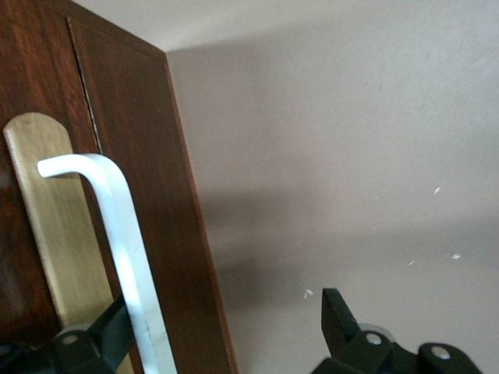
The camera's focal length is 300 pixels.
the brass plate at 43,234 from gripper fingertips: 9.7 centimetres
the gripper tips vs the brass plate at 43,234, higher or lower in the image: lower
